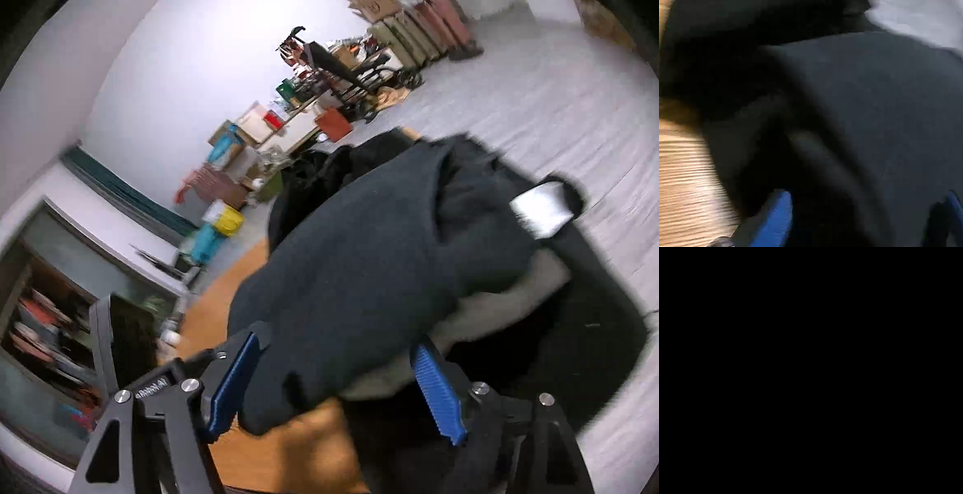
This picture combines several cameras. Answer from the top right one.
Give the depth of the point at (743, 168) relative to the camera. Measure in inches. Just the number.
10.7
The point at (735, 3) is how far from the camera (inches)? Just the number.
9.3
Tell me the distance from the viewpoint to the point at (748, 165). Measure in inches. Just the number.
10.6
